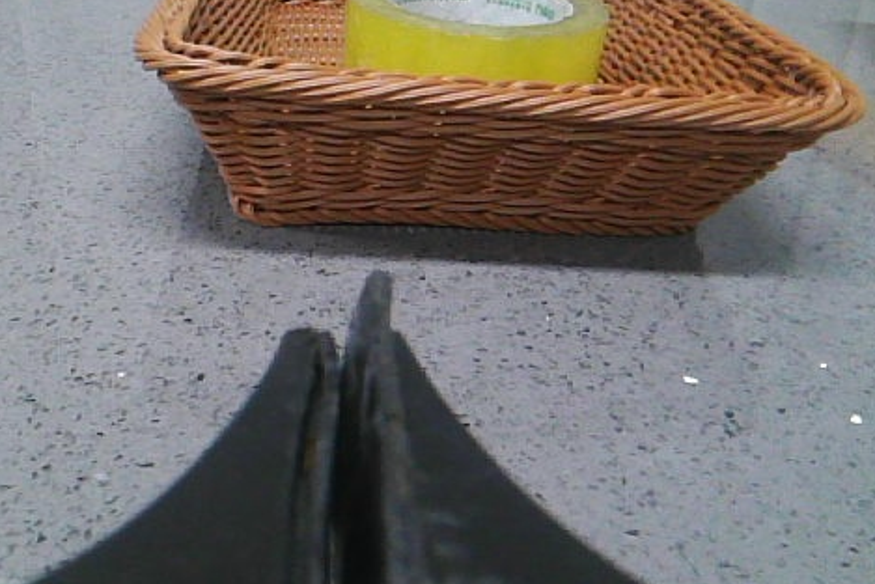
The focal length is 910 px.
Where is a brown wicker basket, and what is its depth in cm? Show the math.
Location: (314, 139)
Endpoints: (140, 60), (845, 79)
Size in pixels = √((845 - 140)² + (79 - 60)²) = 705 px
Physical size ≈ 23.2 cm
Depth = focal length × physical size / size in pixels = 910 × 23.2 / 705 = 29.9 cm
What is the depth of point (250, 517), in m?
0.073
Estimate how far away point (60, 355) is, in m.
0.251
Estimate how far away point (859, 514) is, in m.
0.218
